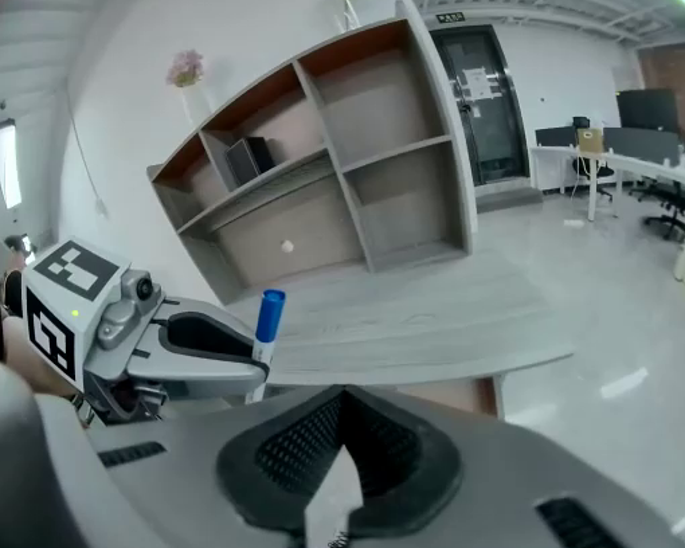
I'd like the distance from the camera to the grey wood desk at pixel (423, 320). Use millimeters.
345 millimeters.
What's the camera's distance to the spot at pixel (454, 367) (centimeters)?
25.0 centimeters.
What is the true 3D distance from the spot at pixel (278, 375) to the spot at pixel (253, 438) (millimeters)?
327 millimeters.
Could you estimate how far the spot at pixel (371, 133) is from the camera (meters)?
0.430 meters.
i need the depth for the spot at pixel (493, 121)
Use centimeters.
157.5 centimeters.
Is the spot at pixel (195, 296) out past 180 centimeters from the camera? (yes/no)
No.
